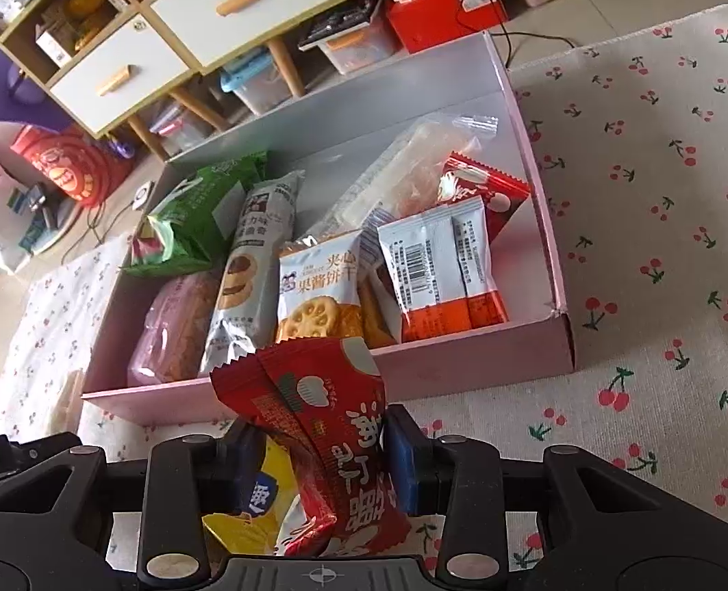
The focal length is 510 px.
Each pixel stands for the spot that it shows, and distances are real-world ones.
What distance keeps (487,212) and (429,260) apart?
32mm

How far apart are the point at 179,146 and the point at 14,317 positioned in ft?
2.697

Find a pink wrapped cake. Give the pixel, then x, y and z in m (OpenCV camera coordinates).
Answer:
(172, 329), at (-0.103, 0.018, 0.262)

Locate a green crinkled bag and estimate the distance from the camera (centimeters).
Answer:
[200,219], 27.8 centimeters

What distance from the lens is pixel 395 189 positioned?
24.9 cm

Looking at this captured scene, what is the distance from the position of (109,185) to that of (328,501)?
1497mm

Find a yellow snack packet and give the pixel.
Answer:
(255, 514)

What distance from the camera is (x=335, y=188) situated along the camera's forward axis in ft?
1.022

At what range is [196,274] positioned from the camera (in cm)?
28.5

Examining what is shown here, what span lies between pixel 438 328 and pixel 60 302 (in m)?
0.394

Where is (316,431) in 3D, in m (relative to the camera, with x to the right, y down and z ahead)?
(-0.010, 0.031, 0.112)

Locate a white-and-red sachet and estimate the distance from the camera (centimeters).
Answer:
(443, 267), 20.5 centimeters

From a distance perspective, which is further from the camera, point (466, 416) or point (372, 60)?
point (372, 60)

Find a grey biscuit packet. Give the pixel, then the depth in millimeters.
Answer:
(255,267), 260 millimeters

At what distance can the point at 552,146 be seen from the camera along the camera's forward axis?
0.828 ft

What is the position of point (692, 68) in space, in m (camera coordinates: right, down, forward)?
(0.192, -0.129, 0.229)

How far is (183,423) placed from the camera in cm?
26.0

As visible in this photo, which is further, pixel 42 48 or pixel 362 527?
pixel 42 48

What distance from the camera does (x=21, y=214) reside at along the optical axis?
146.9 centimetres

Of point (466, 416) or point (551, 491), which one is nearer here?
point (551, 491)

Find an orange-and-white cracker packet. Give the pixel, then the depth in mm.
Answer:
[323,288], 227 mm

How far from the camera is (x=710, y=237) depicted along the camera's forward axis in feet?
0.596

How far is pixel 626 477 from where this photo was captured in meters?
0.077
